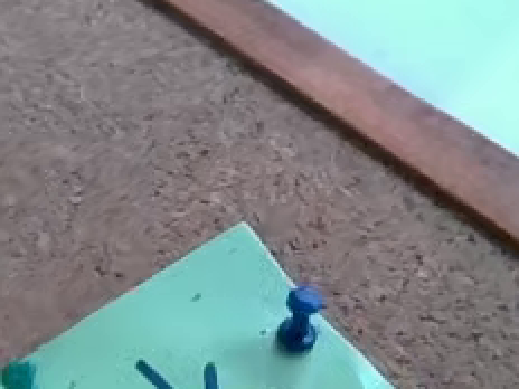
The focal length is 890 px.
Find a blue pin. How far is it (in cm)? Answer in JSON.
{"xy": [298, 331], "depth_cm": 16.9}
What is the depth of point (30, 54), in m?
0.215
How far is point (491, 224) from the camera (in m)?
0.185
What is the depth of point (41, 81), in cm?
21.0
